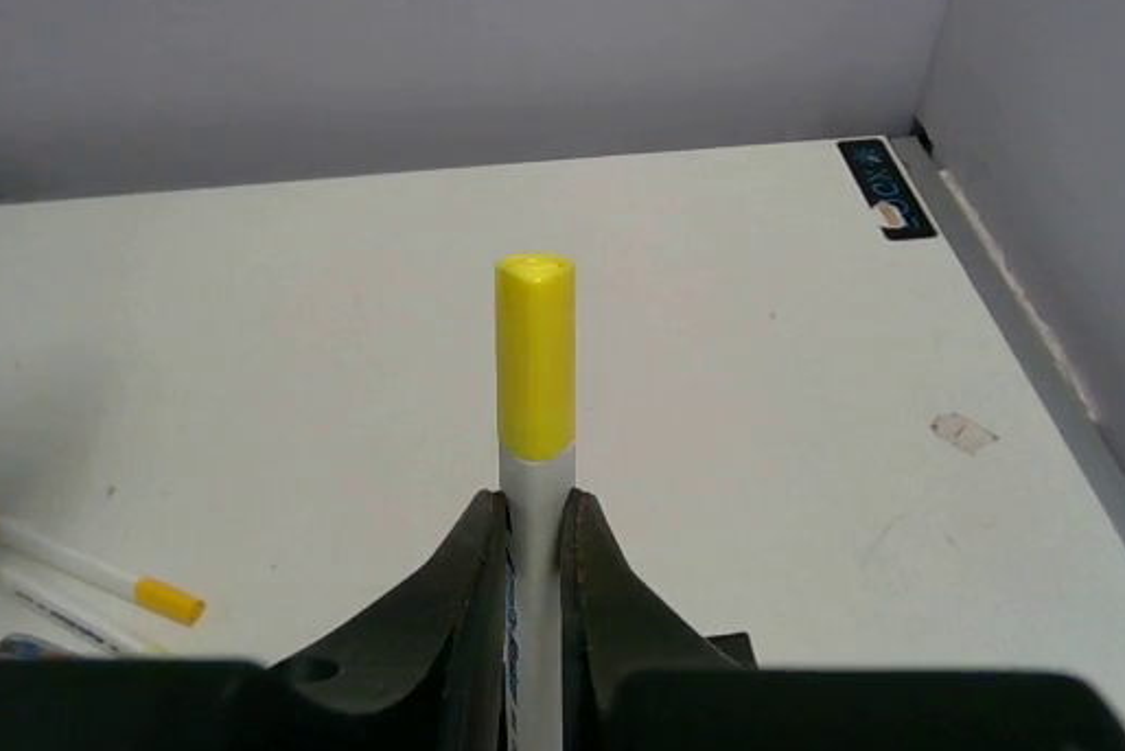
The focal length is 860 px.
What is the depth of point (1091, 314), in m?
0.472
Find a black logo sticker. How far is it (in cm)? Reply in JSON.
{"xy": [898, 211], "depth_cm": 56.3}
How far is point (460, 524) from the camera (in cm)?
12.8
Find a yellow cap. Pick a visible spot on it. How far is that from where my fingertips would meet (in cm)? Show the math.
Where the fingertips would meet: at (539, 515), depth: about 14.9 cm
Yellow cap: at (535, 281), depth: about 12.4 cm
Ahead = object depth - fingertip depth = 12.4 - 14.9 = -2.5 cm
Right of the fingertips: about 0.0 cm
Down from the fingertips: about -3.7 cm
Straight-line distance = sqrt(ahead^2 + right^2 + down^2) = sqrt((-2.5)^2 + 0.0^2 + (-3.7)^2) = 4.5 cm
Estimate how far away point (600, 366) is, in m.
0.479
